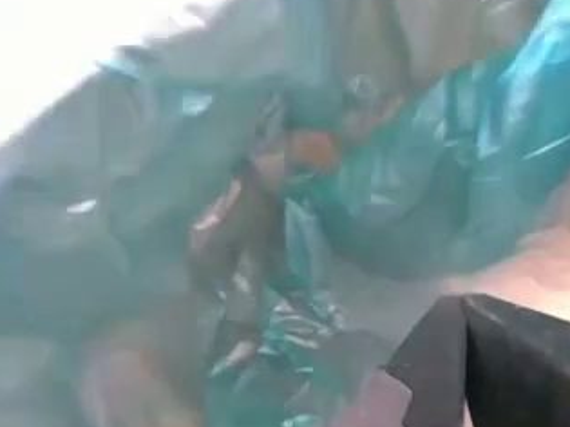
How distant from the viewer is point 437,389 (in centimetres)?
6.7

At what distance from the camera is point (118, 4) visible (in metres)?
0.37

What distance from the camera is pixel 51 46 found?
367 millimetres

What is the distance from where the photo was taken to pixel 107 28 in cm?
37.1

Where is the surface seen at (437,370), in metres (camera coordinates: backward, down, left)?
(-0.072, 0.020, -0.019)

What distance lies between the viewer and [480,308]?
0.288 ft

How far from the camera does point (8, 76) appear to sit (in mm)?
362

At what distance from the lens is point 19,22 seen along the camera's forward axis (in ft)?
1.21

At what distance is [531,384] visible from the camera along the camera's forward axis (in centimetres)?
6.6

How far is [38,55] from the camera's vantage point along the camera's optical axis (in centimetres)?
36.6
